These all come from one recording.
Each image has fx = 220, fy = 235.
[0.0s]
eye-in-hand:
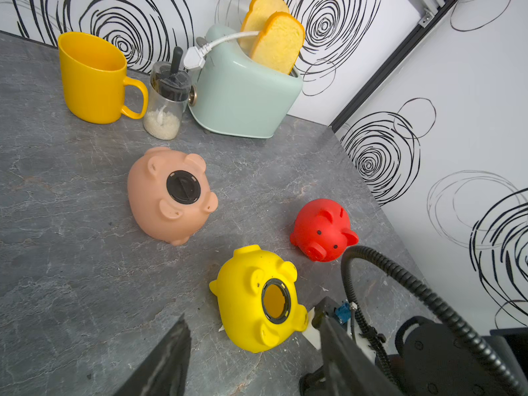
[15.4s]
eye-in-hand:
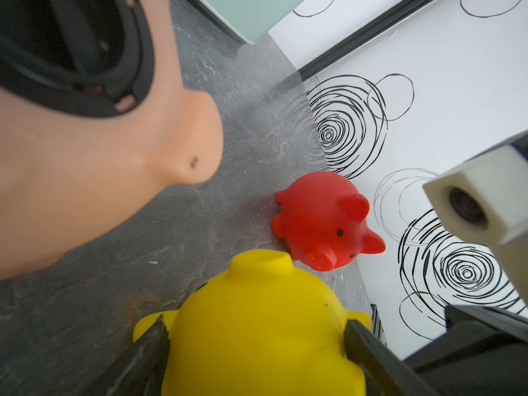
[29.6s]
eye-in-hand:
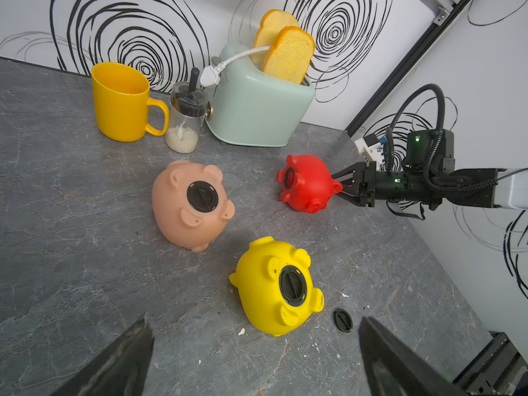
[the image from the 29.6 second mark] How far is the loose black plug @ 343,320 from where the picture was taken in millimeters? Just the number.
390
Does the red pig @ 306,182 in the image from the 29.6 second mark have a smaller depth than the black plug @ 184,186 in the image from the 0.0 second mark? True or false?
False.
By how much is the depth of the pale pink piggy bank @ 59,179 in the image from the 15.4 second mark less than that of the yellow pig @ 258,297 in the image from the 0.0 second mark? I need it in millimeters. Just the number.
213
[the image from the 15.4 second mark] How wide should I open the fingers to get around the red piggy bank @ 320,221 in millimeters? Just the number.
104
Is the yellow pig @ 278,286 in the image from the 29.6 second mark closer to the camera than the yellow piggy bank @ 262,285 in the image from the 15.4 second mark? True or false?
False.
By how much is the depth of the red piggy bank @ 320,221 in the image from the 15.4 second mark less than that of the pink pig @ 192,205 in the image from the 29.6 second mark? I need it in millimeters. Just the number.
49
